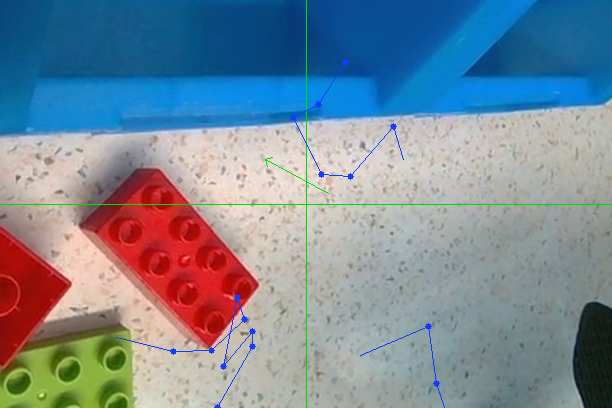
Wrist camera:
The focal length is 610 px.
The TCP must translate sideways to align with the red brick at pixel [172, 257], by 4 centimetres to the left.
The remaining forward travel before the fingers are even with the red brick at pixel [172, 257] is 11 centimetres.
